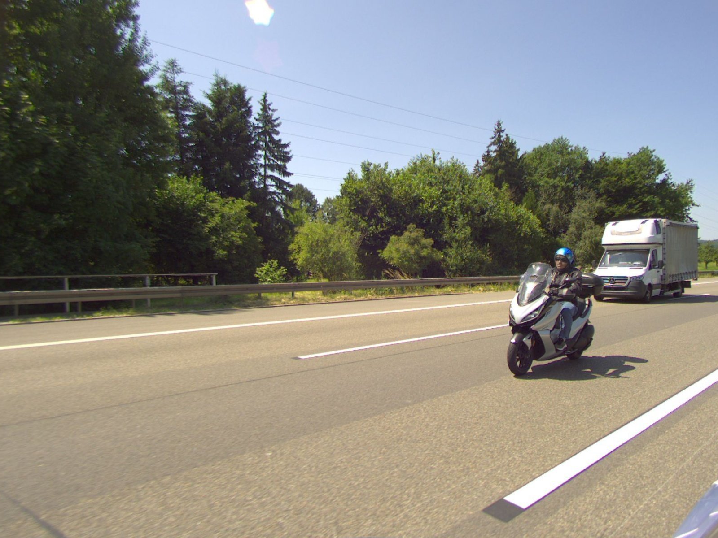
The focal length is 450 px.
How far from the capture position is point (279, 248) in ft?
104

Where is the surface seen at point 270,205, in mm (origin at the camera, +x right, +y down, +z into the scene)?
(-6198, -4307, 31597)

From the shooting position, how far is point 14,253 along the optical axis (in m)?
13.3

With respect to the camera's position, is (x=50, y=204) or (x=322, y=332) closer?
(x=322, y=332)

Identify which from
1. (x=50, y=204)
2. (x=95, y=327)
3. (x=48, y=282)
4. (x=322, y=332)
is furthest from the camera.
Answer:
(x=50, y=204)

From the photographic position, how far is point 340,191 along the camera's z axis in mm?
29007

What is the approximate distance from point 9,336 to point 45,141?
6741 millimetres

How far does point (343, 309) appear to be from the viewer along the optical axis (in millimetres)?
14664

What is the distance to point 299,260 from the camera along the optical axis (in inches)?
772

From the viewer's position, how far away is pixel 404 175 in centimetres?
2863

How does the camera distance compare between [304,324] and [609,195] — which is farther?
[609,195]

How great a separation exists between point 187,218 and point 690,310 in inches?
915

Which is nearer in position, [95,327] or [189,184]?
[95,327]

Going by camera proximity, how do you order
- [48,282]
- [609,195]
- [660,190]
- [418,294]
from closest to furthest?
[48,282] < [418,294] < [609,195] < [660,190]

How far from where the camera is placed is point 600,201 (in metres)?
51.2

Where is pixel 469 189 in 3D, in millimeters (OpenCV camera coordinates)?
(8104, -5613, 32401)

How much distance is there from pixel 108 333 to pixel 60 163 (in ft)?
27.0

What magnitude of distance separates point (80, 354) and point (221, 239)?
18118 millimetres

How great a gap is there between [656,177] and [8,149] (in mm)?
61432

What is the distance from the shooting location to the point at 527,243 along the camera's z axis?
34374 millimetres

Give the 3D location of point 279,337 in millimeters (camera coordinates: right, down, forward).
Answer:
(-1602, 1329, 9054)

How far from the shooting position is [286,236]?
32.9m

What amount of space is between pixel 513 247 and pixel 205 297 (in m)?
25.1
